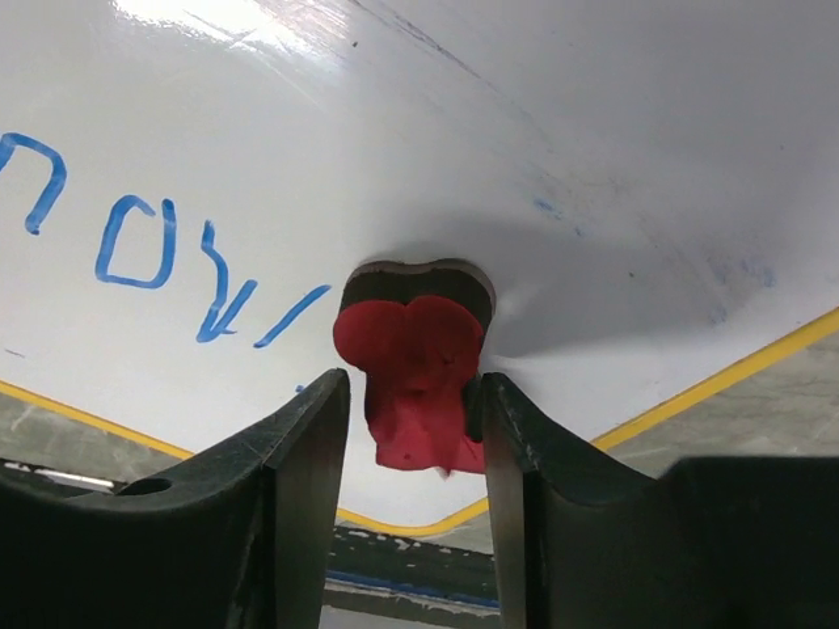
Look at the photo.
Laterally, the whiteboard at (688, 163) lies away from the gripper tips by 5.5 centimetres to the right.
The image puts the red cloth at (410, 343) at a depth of 12.8 centimetres.
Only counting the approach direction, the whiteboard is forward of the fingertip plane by 1.3 centimetres.
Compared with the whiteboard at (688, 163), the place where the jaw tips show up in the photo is lower.
